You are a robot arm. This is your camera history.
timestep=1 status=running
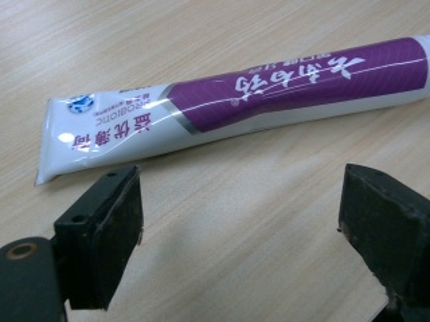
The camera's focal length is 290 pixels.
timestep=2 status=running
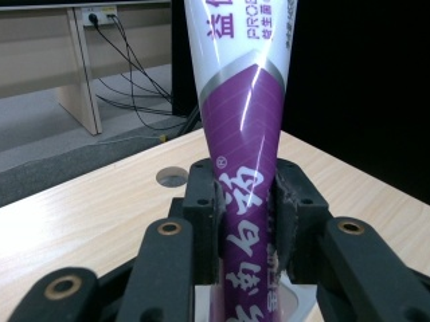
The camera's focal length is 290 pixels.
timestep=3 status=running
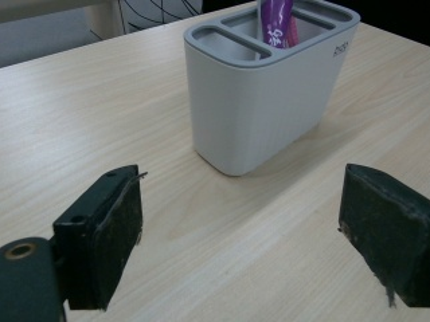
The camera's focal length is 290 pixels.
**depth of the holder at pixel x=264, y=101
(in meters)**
0.207

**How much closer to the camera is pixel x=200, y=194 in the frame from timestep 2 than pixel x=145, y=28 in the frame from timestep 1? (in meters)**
0.103

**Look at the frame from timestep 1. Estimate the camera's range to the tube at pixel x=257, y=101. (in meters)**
0.125

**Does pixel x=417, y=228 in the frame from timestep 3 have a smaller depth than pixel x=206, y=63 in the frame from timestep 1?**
yes

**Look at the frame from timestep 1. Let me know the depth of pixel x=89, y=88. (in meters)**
0.164

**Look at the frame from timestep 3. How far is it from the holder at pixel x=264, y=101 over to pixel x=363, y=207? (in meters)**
0.135

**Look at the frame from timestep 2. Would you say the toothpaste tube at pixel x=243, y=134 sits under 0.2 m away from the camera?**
yes

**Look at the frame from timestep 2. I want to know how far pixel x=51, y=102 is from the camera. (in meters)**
1.894

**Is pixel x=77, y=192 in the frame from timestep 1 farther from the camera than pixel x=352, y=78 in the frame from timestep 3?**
no

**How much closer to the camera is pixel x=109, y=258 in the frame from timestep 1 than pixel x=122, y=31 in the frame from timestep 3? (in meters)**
1.490

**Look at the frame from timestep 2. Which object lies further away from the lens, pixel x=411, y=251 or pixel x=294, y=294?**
pixel x=411, y=251

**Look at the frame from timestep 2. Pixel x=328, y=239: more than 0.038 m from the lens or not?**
yes

